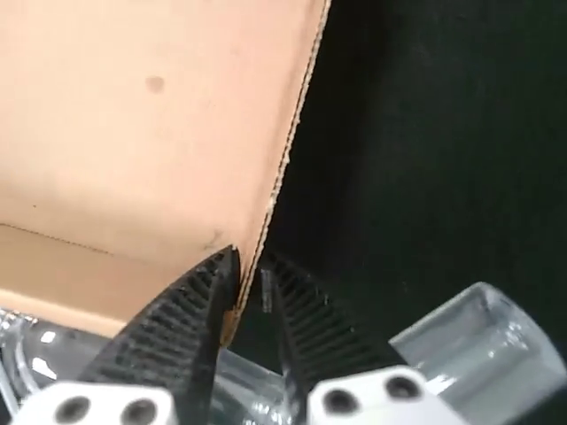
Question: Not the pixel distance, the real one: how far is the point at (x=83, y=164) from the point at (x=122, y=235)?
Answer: Looks like 3.1 cm.

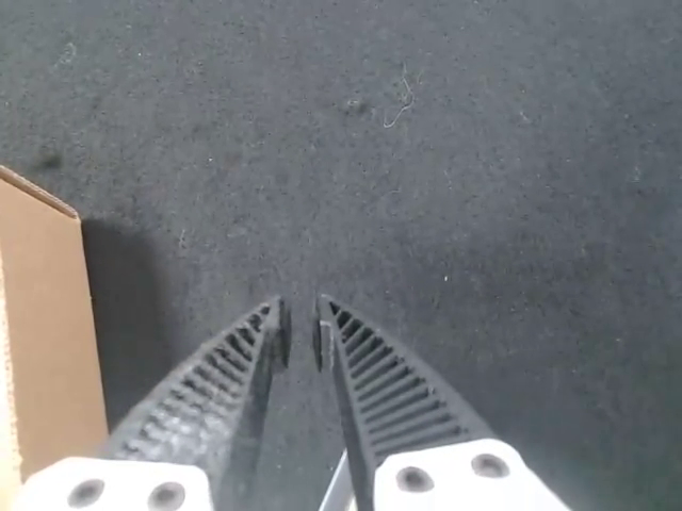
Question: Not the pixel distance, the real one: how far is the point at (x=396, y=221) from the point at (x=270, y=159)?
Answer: Looks like 6.0 cm.

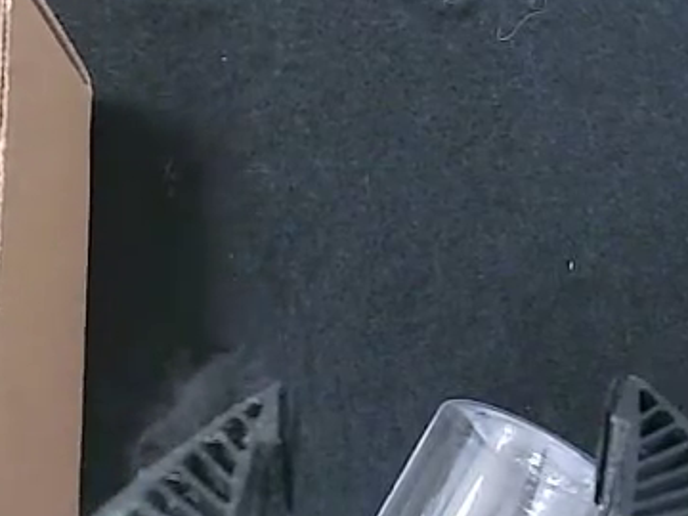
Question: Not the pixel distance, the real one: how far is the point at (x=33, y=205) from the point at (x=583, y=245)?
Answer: Looks like 12.6 cm.

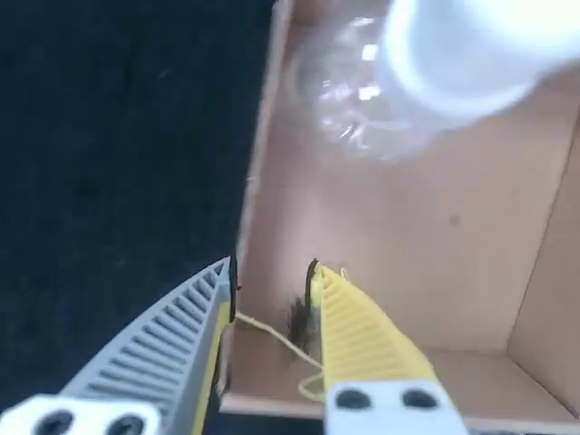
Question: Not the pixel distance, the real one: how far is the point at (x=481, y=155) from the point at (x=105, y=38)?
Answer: Looks like 17.0 cm.

